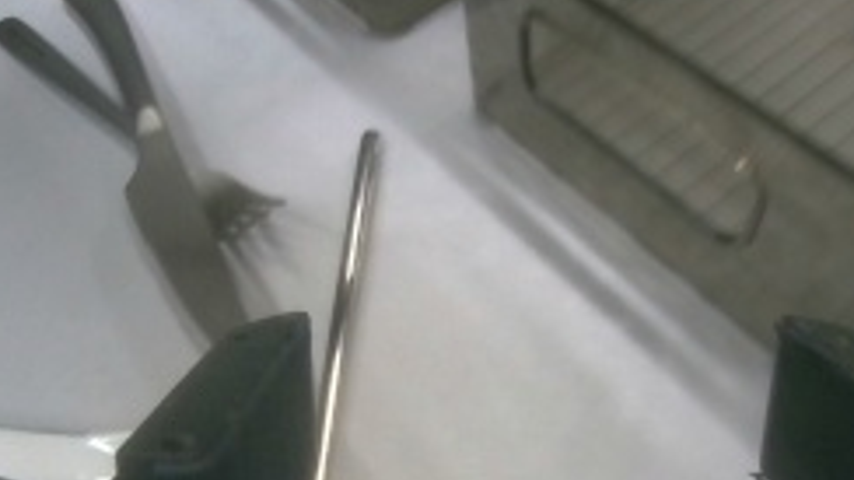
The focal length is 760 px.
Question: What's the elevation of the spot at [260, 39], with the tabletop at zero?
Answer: 0.0 cm

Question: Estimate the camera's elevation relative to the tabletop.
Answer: 19.7 cm

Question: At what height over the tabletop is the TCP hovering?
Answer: 9.5 cm

